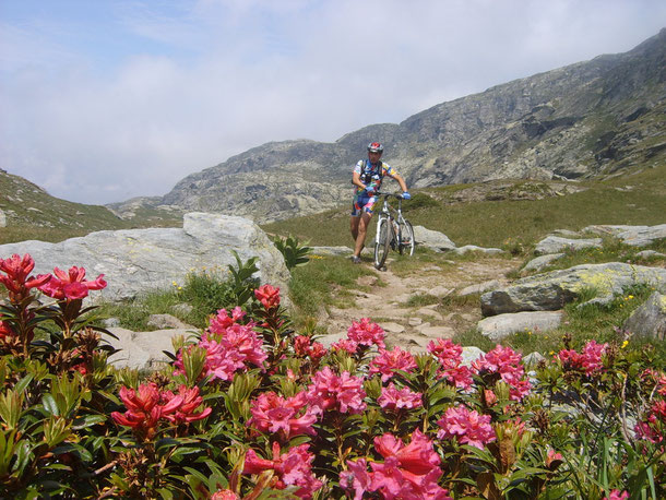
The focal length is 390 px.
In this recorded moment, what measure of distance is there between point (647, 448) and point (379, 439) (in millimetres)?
1703

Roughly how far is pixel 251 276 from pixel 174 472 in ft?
18.0

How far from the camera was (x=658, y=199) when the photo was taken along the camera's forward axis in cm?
2939

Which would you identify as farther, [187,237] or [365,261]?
[365,261]

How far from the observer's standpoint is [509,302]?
735 centimetres

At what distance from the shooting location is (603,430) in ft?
7.82

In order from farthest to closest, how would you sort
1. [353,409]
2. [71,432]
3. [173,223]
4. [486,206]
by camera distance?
[173,223]
[486,206]
[353,409]
[71,432]

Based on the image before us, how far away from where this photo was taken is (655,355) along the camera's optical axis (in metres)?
3.74

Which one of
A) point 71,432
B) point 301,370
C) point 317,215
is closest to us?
point 71,432

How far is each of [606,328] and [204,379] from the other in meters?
6.09

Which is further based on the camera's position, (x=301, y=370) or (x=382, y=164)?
(x=382, y=164)

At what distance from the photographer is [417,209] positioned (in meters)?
35.9

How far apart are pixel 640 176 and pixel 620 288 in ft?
178

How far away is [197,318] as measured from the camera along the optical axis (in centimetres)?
606

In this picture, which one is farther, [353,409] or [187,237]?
[187,237]

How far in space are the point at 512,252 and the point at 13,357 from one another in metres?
17.4

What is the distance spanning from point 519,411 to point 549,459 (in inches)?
36.0

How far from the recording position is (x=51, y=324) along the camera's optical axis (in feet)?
14.6

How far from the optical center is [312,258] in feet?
42.0

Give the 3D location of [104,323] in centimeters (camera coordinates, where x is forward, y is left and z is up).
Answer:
(509, 298, -96)

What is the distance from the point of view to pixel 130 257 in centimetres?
691

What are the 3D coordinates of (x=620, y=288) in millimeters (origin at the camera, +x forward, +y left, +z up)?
(6629, -4887, -658)

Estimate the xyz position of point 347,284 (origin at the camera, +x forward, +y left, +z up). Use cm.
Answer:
(1006, -38, -89)
